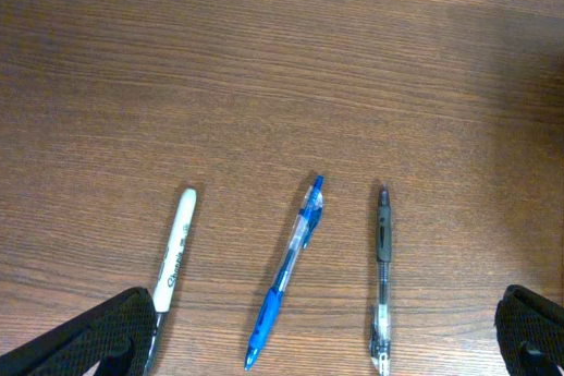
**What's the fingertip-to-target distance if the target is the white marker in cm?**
19.0

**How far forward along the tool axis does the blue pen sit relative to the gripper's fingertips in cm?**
15.0

